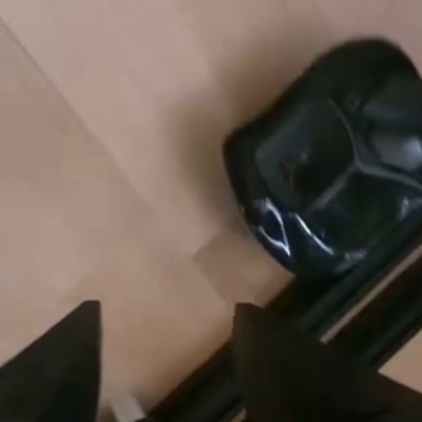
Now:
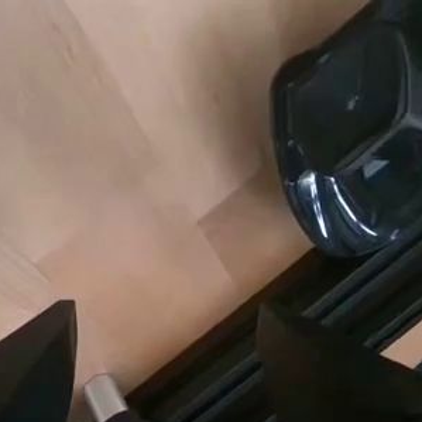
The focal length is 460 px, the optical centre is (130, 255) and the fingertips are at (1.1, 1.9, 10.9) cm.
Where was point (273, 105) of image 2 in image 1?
[227, 164]
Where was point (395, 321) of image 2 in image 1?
[390, 334]
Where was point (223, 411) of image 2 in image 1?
out of view
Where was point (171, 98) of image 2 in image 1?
[156, 166]
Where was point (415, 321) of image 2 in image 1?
[409, 335]
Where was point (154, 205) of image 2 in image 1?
[154, 245]
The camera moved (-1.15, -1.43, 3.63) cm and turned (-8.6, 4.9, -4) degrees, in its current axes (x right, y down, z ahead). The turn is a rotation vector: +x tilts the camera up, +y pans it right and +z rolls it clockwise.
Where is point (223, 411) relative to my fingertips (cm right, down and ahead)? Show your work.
Same point in image 1: out of view, so can't triangulate
Estimated depth: about 16.8 cm
Right of the camera = (x - centre x) * depth / focal length = (223 - 130) * 16.8 / 460 = 3.4 cm
Down from the camera = (y - centre y) * depth / focal length = (411 - 255) * 16.8 / 460 = 5.7 cm
From the fingertips = (right, down, depth) - fingertips = (3.4, 5.7, 16.8) - (1.1, 1.9, 10.9) = (2.3, 3.8, 5.9) cm
If I closed now, would that point be between the fingertips? no
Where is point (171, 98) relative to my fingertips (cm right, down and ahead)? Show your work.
Same point in image 1: (156, 166)
Lens distortion: small
Corrected for the turn = (156, 166) rotated by (8.6, -4.9, 4) degrees = (126, 93)
Parallax in x = 126 - 171 = -45 px
Pixels from centre = 126 - 130 = -4 px
Depth = (focal length * move right - pixels from centre * move ahead) / parallax = (460 * (-1.15) - (-4) * 3.63) / (-45) = (-529 - (-14.52)) / (-45) = -514.48 / (-45) = 11.4 cm
Right of the camera = (x - centre x) * depth / focal length = (171 - 130) * 11.4 / 460 = 1.0 cm
Down from the camera = (y - centre y) * depth / focal length = (98 - 255) * 11.4 / 460 = -3.9 cm
From the fingertips = (right, down, depth) - fingertips = (1.0, -3.9, 11.4) - (1.1, 1.9, 10.9) = (-0.1, -5.8, 0.5) cm
If I closed now, would that point be between the fingertips? no
